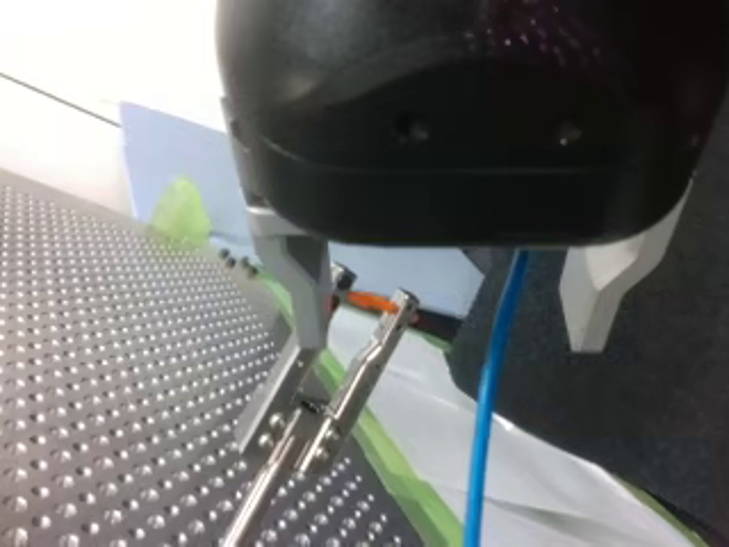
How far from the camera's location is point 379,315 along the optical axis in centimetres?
98.5

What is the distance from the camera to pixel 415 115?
0.08 metres

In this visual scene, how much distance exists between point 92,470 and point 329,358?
347 millimetres

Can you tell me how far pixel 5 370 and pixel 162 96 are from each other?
81.6cm

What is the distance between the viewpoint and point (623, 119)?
7.8 centimetres

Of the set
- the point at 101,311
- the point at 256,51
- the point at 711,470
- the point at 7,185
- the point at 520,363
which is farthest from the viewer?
the point at 520,363

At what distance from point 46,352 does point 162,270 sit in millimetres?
260

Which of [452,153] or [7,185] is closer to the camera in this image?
[452,153]

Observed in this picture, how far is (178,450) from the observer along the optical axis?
39.0 cm

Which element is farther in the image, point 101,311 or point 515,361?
point 515,361

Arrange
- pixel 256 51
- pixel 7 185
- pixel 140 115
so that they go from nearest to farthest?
pixel 256 51 → pixel 7 185 → pixel 140 115

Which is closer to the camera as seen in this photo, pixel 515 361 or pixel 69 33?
pixel 515 361

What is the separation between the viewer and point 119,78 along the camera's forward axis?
1099 millimetres

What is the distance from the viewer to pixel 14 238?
57.3 cm

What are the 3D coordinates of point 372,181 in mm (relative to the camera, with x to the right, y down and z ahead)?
(1, -11, 84)

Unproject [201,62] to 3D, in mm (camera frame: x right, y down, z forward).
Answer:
(-253, -328, 1106)

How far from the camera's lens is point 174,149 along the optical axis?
0.99 m

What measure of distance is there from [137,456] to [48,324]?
14.3 centimetres

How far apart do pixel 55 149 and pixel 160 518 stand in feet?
3.04

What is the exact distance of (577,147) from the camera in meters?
0.08

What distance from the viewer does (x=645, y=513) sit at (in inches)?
28.38

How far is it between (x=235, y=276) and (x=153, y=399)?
1.167ft

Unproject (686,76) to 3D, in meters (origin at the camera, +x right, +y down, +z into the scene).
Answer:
(0.037, -0.022, 0.078)
